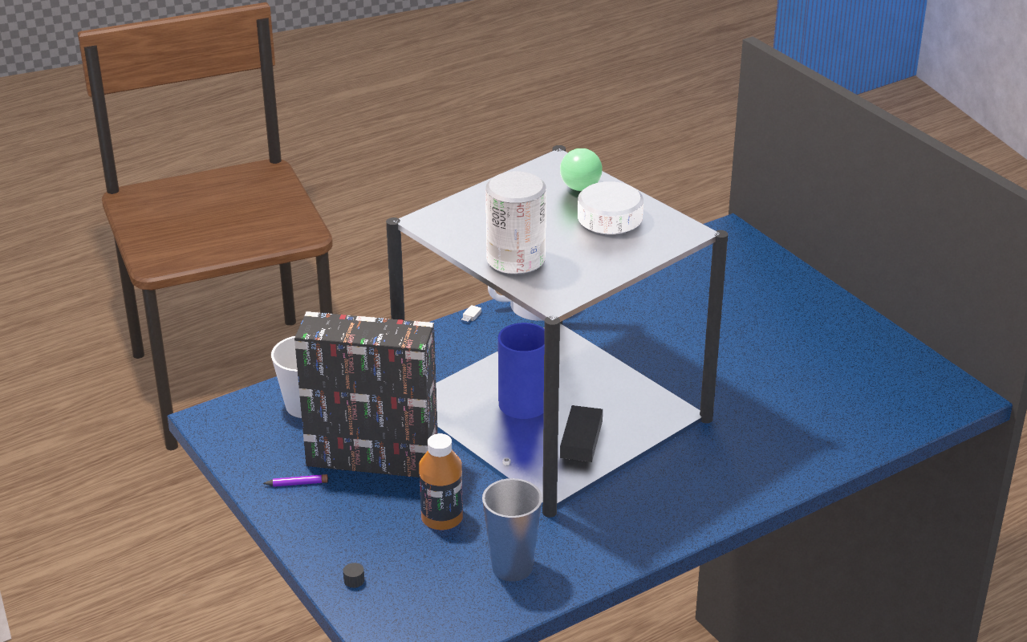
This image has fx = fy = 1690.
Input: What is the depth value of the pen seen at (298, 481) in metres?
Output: Close to 2.23 m.
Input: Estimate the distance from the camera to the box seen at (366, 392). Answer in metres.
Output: Maybe 2.18 m.
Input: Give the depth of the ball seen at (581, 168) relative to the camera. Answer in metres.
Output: 2.23 m, roughly.
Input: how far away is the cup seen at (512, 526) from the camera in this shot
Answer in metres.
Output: About 2.02 m from the camera.
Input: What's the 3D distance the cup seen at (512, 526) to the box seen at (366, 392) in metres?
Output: It comes to 0.29 m.
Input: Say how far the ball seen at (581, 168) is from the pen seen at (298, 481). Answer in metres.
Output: roughly 0.56 m
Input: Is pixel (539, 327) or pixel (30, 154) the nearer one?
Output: Pretty sure it's pixel (539, 327).
